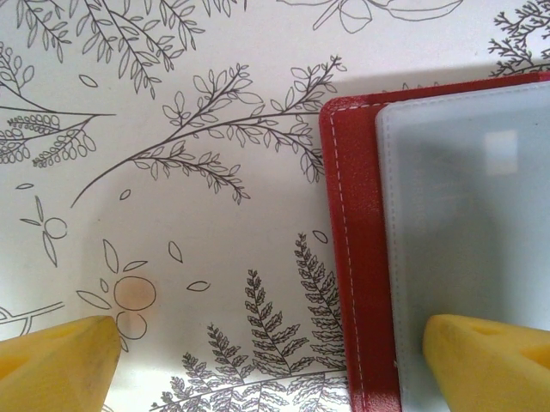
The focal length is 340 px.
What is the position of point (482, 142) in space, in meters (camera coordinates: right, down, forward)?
(0.052, -0.016, 0.084)

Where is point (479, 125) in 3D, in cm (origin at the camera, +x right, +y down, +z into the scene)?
(5.1, -2.0, 8.4)

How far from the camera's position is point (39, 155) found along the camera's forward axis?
0.097 metres

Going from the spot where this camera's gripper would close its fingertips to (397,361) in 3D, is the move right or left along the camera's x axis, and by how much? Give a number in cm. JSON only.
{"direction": "right", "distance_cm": 3.3}

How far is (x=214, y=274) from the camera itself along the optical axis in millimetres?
99

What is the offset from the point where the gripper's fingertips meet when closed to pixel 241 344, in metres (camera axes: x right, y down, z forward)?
(-0.013, 0.007, 0.007)

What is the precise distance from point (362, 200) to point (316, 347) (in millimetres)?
47

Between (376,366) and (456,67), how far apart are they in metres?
0.088

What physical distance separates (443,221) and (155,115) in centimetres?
8.5

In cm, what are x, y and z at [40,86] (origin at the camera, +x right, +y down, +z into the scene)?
(-6.8, -3.5, 9.5)

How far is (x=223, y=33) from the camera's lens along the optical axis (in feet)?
0.305

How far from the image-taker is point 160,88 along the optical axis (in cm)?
9.5

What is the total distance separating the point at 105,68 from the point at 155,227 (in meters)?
0.048

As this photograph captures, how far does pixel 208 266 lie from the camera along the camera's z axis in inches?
3.89

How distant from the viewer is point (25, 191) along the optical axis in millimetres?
98

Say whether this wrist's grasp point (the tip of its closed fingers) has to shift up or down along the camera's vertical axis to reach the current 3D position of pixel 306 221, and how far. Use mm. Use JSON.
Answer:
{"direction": "up", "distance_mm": 30}

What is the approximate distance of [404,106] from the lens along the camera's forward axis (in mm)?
84

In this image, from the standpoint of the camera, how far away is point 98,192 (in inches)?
3.84

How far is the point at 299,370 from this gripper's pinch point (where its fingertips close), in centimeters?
1.8

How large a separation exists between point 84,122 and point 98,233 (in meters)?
0.033

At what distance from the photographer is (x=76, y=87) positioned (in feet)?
0.312

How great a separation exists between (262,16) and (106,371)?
0.102 m
